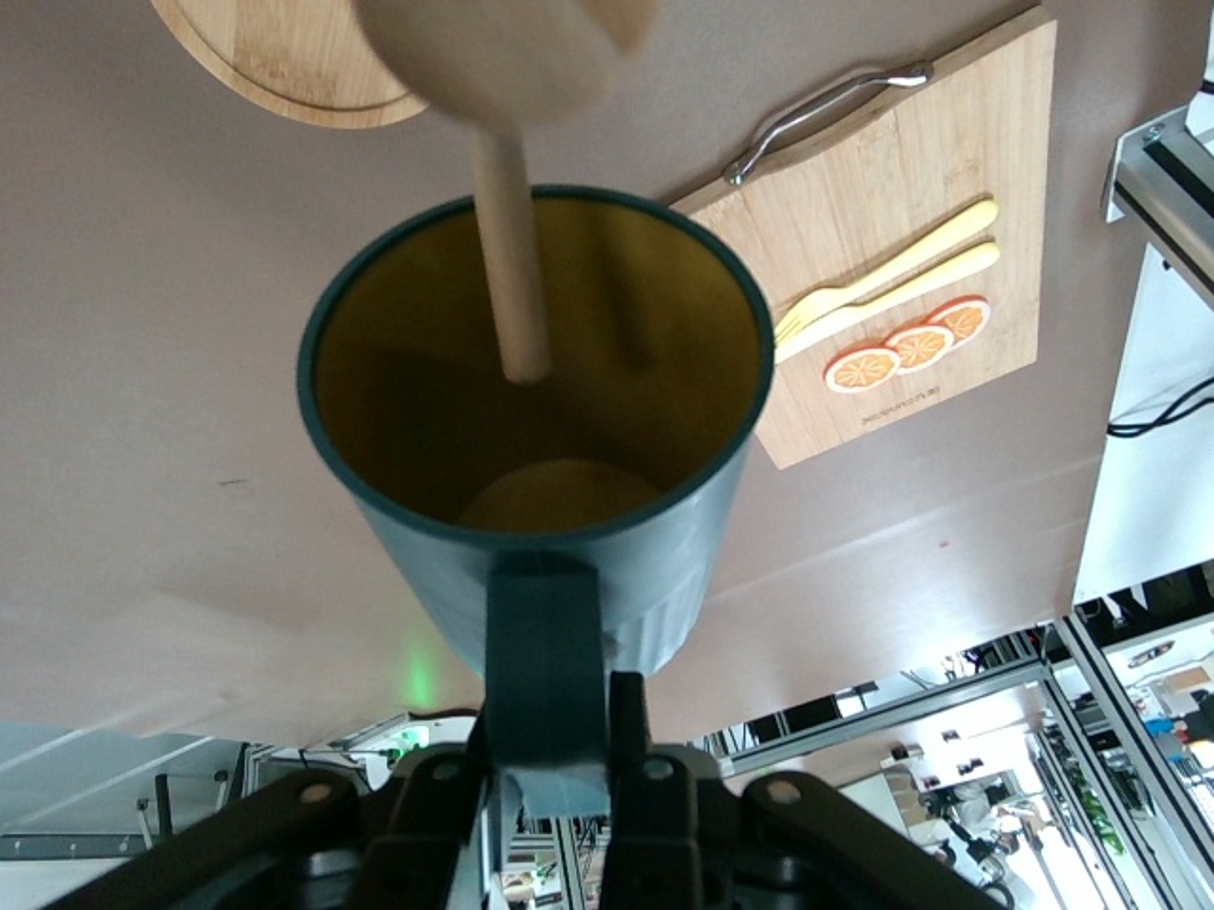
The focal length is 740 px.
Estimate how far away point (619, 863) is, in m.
0.089
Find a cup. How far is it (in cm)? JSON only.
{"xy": [626, 569], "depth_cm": 12.1}
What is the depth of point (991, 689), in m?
2.038
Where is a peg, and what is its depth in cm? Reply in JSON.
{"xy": [509, 258], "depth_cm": 13.9}
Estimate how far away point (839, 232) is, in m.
0.455
